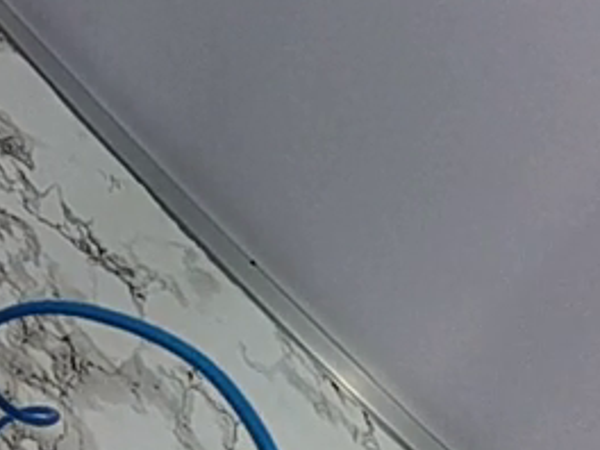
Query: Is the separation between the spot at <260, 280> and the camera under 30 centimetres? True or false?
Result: false
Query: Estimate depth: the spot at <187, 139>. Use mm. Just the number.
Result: 617
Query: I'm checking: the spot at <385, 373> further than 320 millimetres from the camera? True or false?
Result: true
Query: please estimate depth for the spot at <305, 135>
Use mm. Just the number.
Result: 527
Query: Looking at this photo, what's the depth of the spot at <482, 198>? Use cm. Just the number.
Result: 45.6
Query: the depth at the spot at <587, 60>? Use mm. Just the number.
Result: 373
